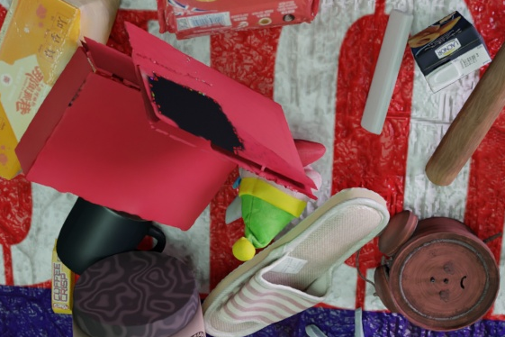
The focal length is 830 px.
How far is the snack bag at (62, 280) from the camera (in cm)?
100.5
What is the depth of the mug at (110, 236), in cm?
95.1
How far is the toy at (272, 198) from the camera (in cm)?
89.4
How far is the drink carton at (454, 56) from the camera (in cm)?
81.2
